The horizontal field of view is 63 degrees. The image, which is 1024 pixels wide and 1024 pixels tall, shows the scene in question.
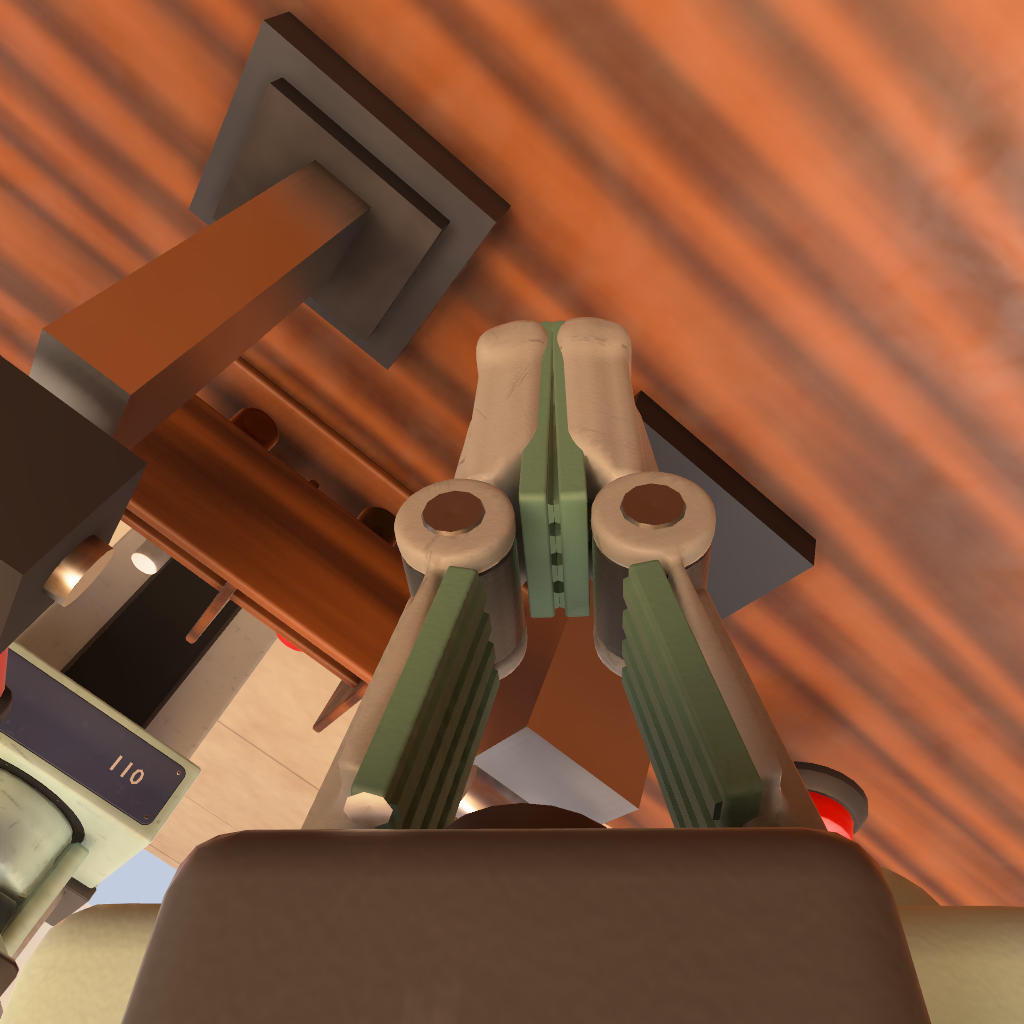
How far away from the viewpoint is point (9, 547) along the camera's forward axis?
0.704 ft

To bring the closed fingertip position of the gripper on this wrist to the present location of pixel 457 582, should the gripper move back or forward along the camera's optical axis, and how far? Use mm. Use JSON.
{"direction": "back", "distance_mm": 40}

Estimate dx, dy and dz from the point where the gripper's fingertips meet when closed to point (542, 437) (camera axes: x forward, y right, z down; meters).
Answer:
(-0.021, -0.003, 0.003)

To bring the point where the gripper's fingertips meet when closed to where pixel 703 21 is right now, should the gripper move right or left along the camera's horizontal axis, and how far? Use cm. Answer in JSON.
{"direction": "right", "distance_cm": 6.8}

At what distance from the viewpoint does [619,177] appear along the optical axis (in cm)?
37.6

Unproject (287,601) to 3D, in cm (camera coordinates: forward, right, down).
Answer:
(44.5, -12.0, 4.8)

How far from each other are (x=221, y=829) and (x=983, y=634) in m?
3.111

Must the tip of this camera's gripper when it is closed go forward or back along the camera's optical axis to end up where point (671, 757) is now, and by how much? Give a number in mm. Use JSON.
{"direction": "back", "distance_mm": 44}

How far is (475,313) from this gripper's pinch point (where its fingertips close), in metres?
0.323

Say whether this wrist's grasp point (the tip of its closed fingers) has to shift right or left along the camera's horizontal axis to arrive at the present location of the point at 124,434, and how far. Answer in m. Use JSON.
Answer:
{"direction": "left", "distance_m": 0.141}

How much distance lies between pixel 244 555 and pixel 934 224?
361 mm

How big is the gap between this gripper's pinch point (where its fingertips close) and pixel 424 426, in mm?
374

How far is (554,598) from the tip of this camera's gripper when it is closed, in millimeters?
31

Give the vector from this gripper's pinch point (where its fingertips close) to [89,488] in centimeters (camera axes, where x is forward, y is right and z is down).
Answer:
(9.9, -12.6, 0.7)

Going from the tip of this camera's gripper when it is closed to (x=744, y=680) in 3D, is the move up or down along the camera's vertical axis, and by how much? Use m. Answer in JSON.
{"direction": "down", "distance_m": 0.032}

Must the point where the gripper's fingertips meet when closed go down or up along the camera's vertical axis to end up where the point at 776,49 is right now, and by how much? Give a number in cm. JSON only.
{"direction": "up", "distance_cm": 16.7}

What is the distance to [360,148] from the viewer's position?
14.98 inches

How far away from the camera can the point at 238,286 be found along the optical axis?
314 millimetres

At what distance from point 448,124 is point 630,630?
349 millimetres

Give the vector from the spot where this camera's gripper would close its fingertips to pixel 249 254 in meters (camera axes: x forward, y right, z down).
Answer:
(0.190, -0.109, -0.087)
